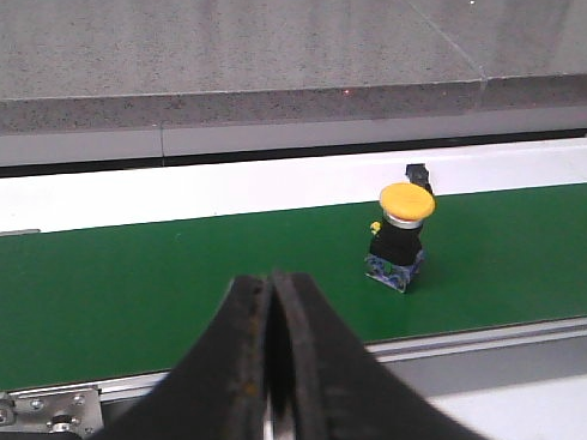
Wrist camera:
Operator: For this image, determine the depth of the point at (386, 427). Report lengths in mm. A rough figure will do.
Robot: 69 millimeters
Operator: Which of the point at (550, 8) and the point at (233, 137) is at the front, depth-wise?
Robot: the point at (233, 137)
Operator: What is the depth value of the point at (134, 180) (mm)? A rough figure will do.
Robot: 644 millimeters
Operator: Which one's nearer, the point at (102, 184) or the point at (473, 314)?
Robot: the point at (473, 314)
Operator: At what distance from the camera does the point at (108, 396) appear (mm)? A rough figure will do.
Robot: 377 millimeters
